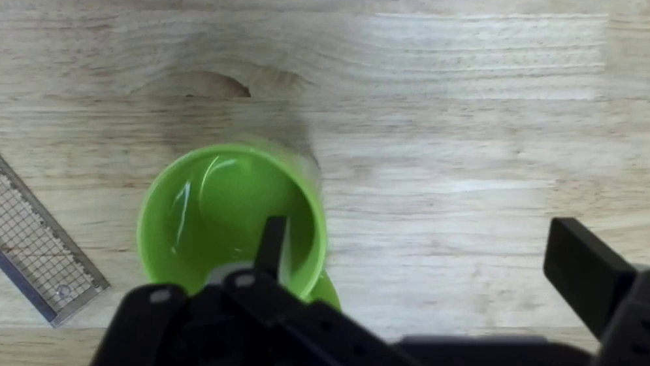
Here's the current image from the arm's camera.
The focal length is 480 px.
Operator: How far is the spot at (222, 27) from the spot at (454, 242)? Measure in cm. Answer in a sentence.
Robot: Taking depth into account, the spot at (222, 27) and the spot at (454, 242) are 20.0 centimetres apart.
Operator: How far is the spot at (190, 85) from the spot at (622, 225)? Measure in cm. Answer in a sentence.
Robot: Taking depth into account, the spot at (190, 85) and the spot at (622, 225) are 29.2 centimetres apart.
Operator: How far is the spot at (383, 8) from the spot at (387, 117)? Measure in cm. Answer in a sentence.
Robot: Taking depth into account, the spot at (383, 8) and the spot at (387, 117) are 6.6 centimetres apart.
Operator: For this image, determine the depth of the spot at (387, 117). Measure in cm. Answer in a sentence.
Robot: From the viewpoint of this photo, the spot at (387, 117) is 30.0 centimetres away.
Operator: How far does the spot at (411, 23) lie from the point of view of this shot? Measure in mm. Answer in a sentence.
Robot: The z-distance from the camera to the spot at (411, 23) is 289 millimetres.
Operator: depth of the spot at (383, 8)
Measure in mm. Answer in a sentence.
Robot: From the viewpoint of this photo, the spot at (383, 8) is 287 millimetres away.
